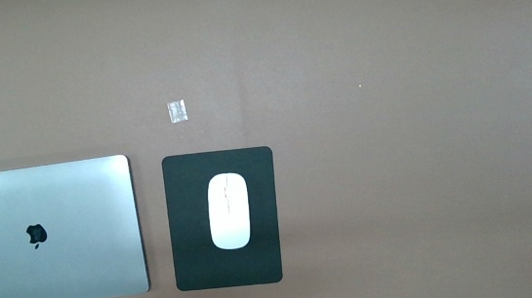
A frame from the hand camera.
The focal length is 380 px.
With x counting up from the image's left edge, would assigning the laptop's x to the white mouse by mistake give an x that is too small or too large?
Too small.
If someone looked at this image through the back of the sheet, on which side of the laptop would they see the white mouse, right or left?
Left.
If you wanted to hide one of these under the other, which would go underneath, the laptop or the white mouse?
The white mouse.
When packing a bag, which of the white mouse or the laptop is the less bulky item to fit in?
The white mouse.
